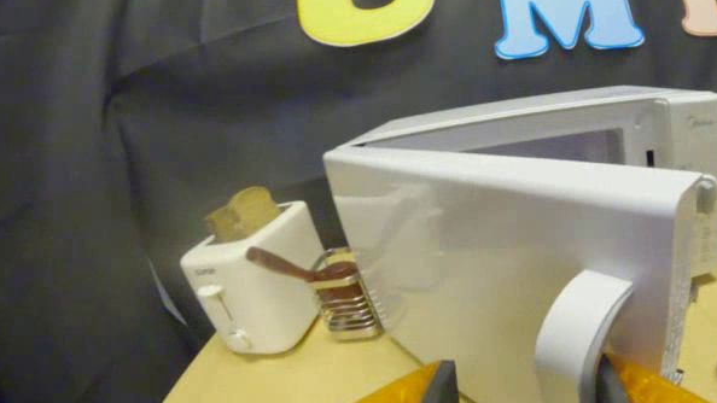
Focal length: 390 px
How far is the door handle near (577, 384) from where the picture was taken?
roughly 10.4 centimetres

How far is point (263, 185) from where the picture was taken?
roughly 84.9 centimetres

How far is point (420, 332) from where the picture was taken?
roughly 33.4 centimetres

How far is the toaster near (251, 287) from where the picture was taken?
roughly 48.7 centimetres

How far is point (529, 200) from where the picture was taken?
roughly 14.0 centimetres

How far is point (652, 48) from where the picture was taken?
roughly 64.6 centimetres

